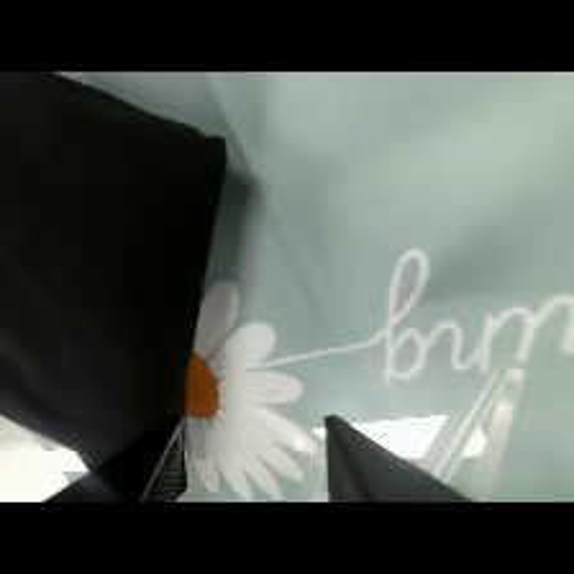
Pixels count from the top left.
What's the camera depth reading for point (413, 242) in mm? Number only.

158

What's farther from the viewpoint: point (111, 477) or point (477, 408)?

point (477, 408)

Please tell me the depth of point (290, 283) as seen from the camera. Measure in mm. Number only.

190

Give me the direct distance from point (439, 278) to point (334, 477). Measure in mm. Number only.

70

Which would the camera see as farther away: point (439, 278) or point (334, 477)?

point (334, 477)

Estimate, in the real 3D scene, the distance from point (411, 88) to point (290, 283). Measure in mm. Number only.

71

